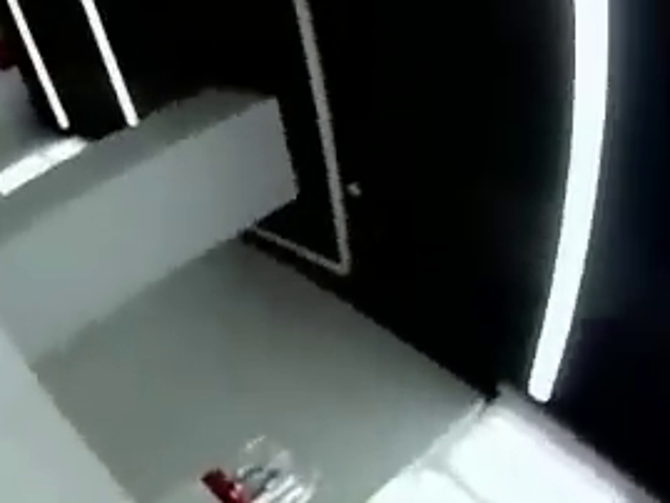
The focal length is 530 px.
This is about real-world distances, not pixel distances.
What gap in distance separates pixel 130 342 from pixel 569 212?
294.4 centimetres

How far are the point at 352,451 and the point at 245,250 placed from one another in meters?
2.129

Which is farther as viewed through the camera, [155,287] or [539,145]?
[155,287]

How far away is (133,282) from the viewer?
9.376 ft

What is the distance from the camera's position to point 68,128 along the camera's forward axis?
5402 millimetres

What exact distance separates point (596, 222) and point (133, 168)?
87.71 inches

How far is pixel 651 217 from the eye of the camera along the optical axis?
6.346 feet

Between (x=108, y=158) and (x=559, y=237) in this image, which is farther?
(x=108, y=158)

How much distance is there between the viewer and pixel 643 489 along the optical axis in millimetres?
2333

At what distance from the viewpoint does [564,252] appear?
2.032 meters

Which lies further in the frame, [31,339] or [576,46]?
[31,339]

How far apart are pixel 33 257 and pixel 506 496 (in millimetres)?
2741

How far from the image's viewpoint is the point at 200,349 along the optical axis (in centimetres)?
340.1

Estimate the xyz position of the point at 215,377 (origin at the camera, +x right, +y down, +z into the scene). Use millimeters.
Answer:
(-747, 787, 3193)

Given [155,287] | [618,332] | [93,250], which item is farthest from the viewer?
[155,287]

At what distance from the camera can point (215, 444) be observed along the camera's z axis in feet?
9.085

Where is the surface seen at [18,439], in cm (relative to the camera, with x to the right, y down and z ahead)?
(-31.1, 17.9, 43.0)

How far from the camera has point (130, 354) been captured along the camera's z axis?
3.407m

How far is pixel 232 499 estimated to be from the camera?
0.900ft

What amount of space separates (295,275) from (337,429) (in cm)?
144.5

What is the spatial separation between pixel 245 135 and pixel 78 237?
3.716 ft

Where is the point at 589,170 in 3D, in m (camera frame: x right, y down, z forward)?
(0.933, -0.326, 1.769)

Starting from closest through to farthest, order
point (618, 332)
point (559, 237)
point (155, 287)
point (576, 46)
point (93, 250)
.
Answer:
1. point (576, 46)
2. point (559, 237)
3. point (618, 332)
4. point (93, 250)
5. point (155, 287)
